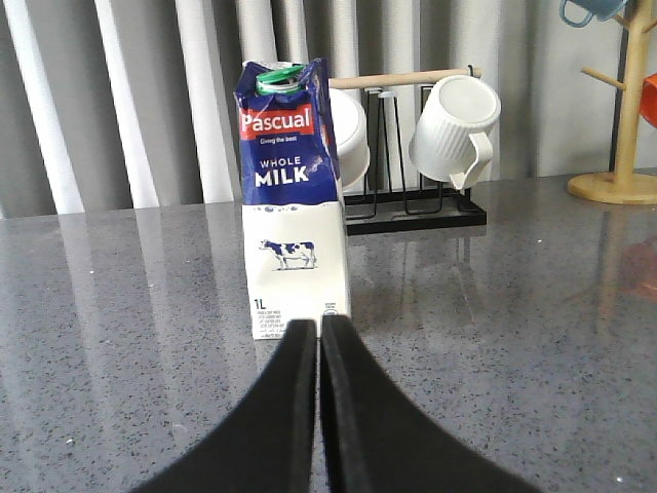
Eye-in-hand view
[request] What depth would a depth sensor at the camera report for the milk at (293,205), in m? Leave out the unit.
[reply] 0.335
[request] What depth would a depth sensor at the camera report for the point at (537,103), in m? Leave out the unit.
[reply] 0.776
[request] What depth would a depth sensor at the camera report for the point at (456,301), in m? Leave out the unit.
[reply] 0.420
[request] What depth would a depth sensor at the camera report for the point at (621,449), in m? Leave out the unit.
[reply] 0.261
